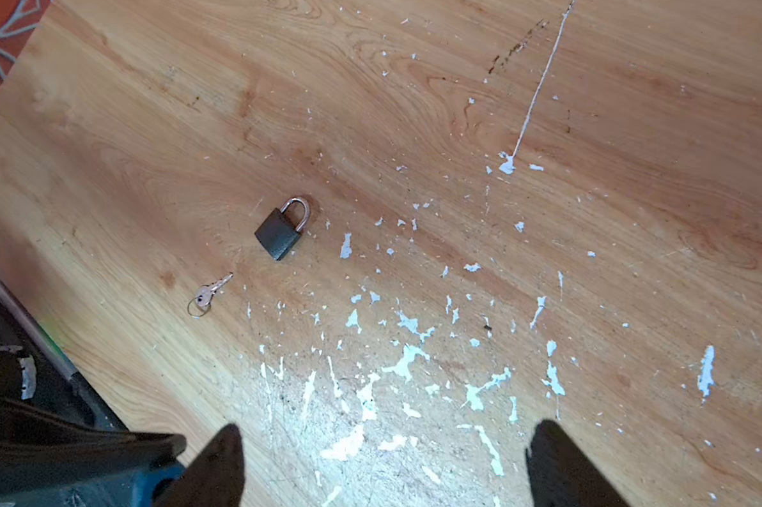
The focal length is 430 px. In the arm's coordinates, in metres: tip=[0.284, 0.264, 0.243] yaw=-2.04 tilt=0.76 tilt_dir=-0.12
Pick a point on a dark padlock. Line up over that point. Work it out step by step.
Dark padlock: pixel (280, 229)
Where the gripper would land: (483, 350)
Offset right in the image ≈ -0.160 m
Offset up in the image ≈ 0.087 m
Image right, in the arm's axes = (cos(yaw), sin(yaw)) = (cos(-2.04), sin(-2.04)) = (-0.452, -0.892)
Image up, in the arm's axes = (-sin(yaw), cos(yaw)) = (0.892, -0.452)
Move = offset right × image right + offset up × image up = -0.160 × (-0.452, -0.892) + 0.087 × (0.892, -0.452) = (0.150, 0.103) m
Goal = tip + move = (0.284, 0.264) + (0.150, 0.103) = (0.434, 0.367) m
Length of the move = √(0.150² + 0.103²) = 0.182 m
Lined up before moving (within 0.02 m)? 0.182 ≥ 0.02, so no
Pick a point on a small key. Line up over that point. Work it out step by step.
Small key: pixel (210, 293)
Where the gripper would land: (483, 350)
Offset right in the image ≈ -0.233 m
Offset up in the image ≈ 0.040 m
Image right, in the arm's axes = (cos(yaw), sin(yaw)) = (cos(-2.04), sin(-2.04)) = (-0.452, -0.892)
Image up, in the arm's axes = (-sin(yaw), cos(yaw)) = (0.892, -0.452)
Move = offset right × image right + offset up × image up = -0.233 × (-0.452, -0.892) + 0.040 × (0.892, -0.452) = (0.141, 0.190) m
Goal = tip + move = (0.284, 0.264) + (0.141, 0.190) = (0.425, 0.454) m
Length of the move = √(0.141² + 0.190²) = 0.237 m
Lined up before moving (within 0.02 m)? 0.237 ≥ 0.02, so no
